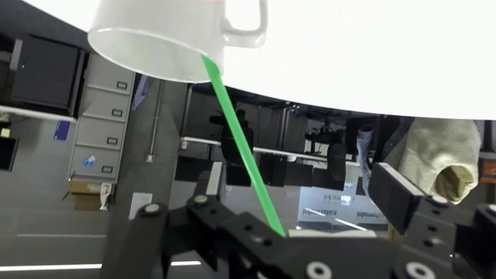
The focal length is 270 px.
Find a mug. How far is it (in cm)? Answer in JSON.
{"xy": [162, 23], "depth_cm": 14.8}
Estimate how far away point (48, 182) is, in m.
3.094
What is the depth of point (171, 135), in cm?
317.3
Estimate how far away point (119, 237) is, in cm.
296.3
